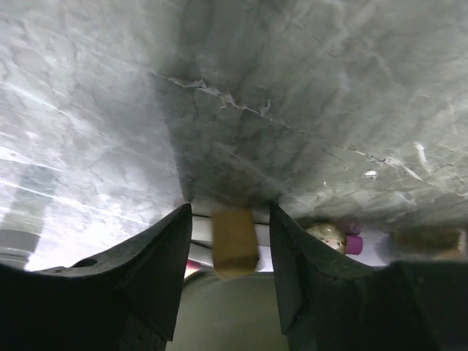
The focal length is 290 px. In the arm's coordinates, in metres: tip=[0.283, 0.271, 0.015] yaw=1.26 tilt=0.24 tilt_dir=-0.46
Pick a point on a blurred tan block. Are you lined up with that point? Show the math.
Blurred tan block: pixel (232, 241)
Going straight down, the gripper lands at: (229, 209)
Gap right in the image ≈ 0.001 m
Gap up in the image ≈ -0.004 m
Image right, in the arm's axes = (cos(yaw), sin(yaw)) = (cos(1.26), sin(1.26)) = (0.306, 0.952)
Image up, in the arm's axes = (-sin(yaw), cos(yaw)) = (-0.952, 0.306)
Move = gap right * image right + gap up * image up = 0.001 * (0.306, 0.952) + (-0.004) * (-0.952, 0.306) = (0.004, 0.000) m
Goal = tip + move = (0.283, 0.271) + (0.004, 0.000) = (0.287, 0.271) m
Length of the move = sqrt(0.004^2 + 0.000^2) = 0.004 m
Lined up (within 0.02 m)? 0.004 < 0.02, so yes
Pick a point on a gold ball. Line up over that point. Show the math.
Gold ball: pixel (327, 234)
Going straight down, the gripper lands at: (229, 209)
Gap right in the image ≈ 0.051 m
Gap up in the image ≈ -0.009 m
Image right, in the arm's axes = (cos(yaw), sin(yaw)) = (cos(1.26), sin(1.26)) = (0.306, 0.952)
Image up, in the arm's axes = (-sin(yaw), cos(yaw)) = (-0.952, 0.306)
Move = gap right * image right + gap up * image up = 0.051 * (0.306, 0.952) + (-0.009) * (-0.952, 0.306) = (0.024, 0.046) m
Goal = tip + move = (0.283, 0.271) + (0.024, 0.046) = (0.307, 0.317) m
Length of the move = sqrt(0.024^2 + 0.046^2) = 0.052 m
Lined up before moving (within 0.02 m)? 0.052 >= 0.02, so no
